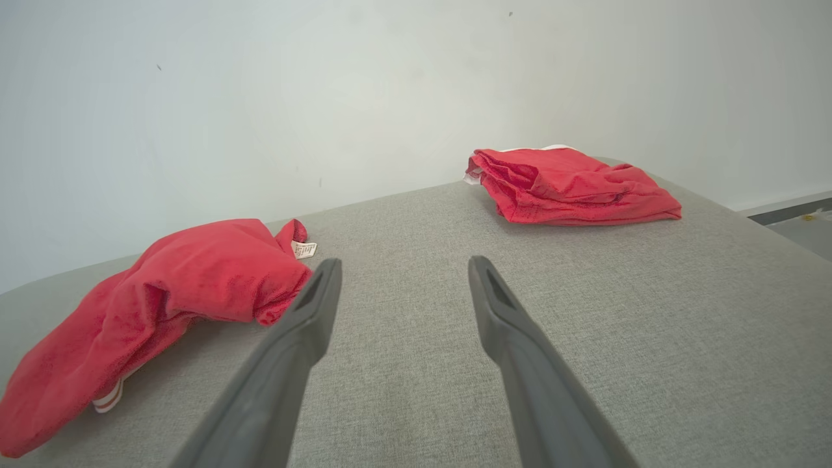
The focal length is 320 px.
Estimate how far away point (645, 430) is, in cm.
15.3
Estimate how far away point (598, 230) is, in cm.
29.0
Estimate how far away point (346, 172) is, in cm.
60.4
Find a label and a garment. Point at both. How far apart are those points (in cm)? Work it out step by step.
Label: pixel (304, 249), depth ≈ 34.6 cm
Garment: pixel (550, 186), depth ≈ 26.8 cm
Offset in the image plane ≈ 24.2 cm
Depth offset = 34.6 - 26.8 = 7.8 cm
Total distance = sqrt(offset in the image plane^2 + depth offset^2) = sqrt(24.2^2 + 7.8^2) = 25.4 cm
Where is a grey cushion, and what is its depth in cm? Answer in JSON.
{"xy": [680, 306], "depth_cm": 21.0}
